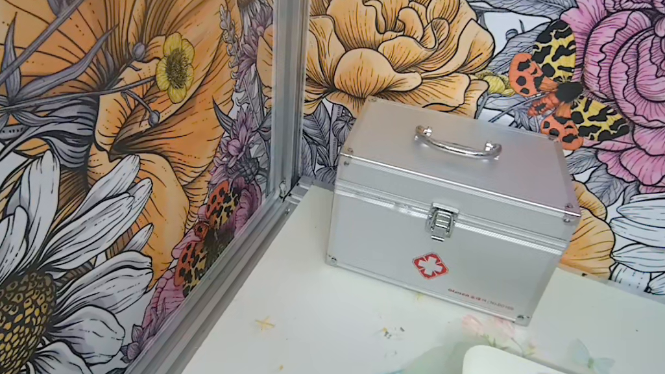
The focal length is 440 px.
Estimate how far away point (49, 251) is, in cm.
34.1
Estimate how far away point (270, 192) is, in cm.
73.4
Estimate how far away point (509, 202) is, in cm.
44.8
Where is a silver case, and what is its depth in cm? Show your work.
Pixel: (510, 199)
Opposite edges: (337, 171), (570, 240)
Apparent span = sqrt((570 - 337)**2 + (240 - 171)**2) = 243 px
Physical span ~ 24.9 cm
Distance from the camera = focal length * physical span / apparent span = 440 * 24.9 / 243 = 45.1 cm
